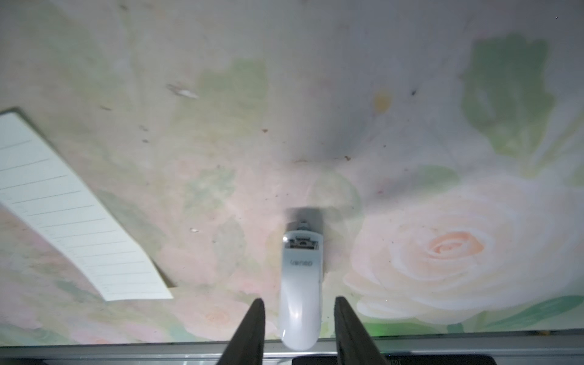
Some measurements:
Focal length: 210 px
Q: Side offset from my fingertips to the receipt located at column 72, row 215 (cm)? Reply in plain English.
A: Measured sideways from the fingers, the position of the receipt located at column 72, row 215 is 14.6 cm left.
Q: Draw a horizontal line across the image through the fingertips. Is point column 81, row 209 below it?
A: No.
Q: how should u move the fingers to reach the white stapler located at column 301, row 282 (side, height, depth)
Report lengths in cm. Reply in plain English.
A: Seen from the gripper's frame, the fingertips reach the white stapler located at column 301, row 282 by moving 0.3 cm right, 0.3 cm up and 1.0 cm forward.
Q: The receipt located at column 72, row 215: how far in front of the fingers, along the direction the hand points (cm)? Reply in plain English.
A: To be level with the receipt located at column 72, row 215, the gripper must still advance 4.9 cm.
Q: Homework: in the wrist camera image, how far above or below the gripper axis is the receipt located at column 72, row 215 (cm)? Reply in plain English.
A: Relative to where the jaws point in the wrist view, the receipt located at column 72, row 215 is 1.4 cm up.
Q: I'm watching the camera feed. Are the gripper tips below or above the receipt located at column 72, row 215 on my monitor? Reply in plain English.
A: In the photo, the gripper tips are below the receipt located at column 72, row 215.
